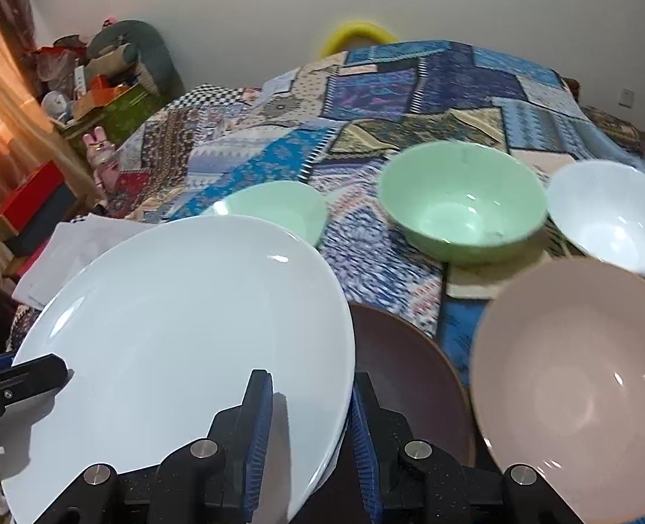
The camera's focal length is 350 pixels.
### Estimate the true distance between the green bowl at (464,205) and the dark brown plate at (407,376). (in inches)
Estimated: 7.5in.

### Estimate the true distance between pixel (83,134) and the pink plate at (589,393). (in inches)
Estimated: 73.0in.

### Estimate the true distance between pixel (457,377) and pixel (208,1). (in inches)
Estimated: 68.2in.

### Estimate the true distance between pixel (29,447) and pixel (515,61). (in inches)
Estimated: 36.1in.

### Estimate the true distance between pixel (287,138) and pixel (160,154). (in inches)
Estimated: 23.3in.

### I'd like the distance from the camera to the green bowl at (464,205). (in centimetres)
31.4cm from the camera.

